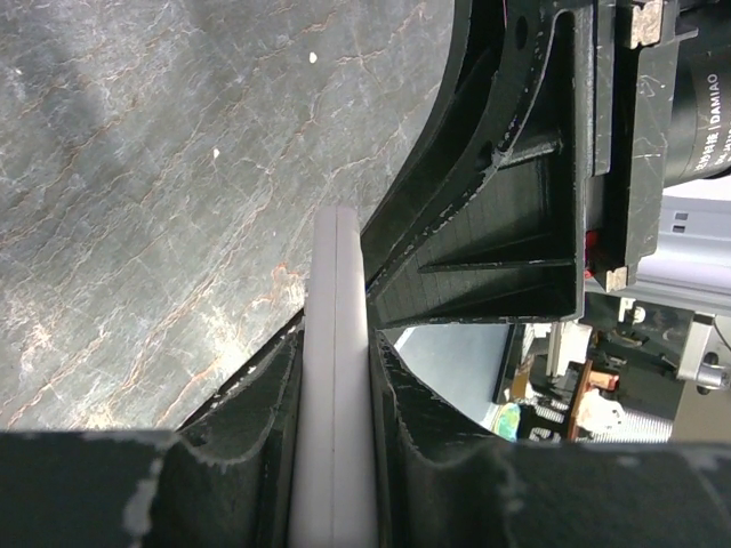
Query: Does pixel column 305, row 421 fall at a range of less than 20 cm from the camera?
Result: Yes
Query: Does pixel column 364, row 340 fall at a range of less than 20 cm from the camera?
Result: Yes
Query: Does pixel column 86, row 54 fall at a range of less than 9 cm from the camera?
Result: No
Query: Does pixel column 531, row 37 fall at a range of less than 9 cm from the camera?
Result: No
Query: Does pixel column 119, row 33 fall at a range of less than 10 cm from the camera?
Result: No
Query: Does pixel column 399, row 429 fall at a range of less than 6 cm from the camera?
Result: No
